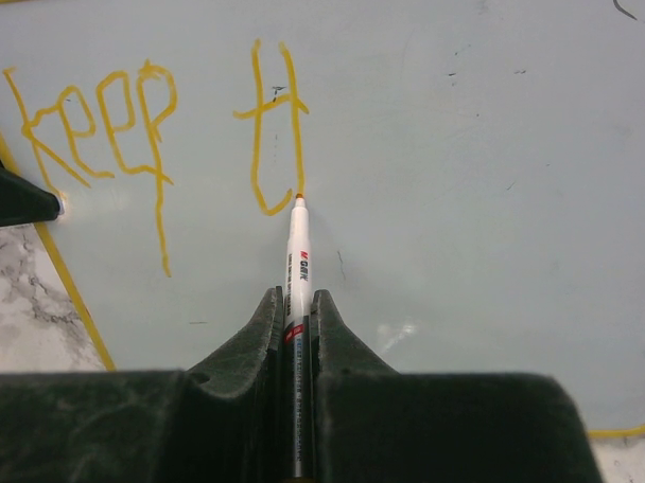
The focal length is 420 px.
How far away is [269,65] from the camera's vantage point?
0.17 meters

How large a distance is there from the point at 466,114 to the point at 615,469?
10.35 inches

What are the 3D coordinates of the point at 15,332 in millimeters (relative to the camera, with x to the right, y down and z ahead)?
(-288, 85, 384)

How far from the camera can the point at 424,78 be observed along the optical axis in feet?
0.53

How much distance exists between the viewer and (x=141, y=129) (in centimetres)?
18.4

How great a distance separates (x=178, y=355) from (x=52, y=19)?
183 mm

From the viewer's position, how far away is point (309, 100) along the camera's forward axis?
170 millimetres

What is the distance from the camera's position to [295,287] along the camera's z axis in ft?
0.48

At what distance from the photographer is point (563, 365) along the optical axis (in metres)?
0.23

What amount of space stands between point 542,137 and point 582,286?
0.267 ft

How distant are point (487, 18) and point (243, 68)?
0.306ft

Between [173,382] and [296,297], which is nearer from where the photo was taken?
[173,382]

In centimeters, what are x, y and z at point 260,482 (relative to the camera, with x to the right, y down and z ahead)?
(-1.1, 4.3, 7.3)

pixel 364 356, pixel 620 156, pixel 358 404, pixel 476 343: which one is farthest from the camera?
pixel 476 343

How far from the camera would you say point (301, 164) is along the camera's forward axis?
18.4 centimetres

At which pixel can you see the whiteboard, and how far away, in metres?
(466, 180), 0.179 metres

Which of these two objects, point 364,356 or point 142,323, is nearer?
point 364,356

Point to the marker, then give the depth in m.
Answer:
(297, 271), 0.153 m

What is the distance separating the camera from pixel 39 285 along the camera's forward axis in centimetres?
41.2
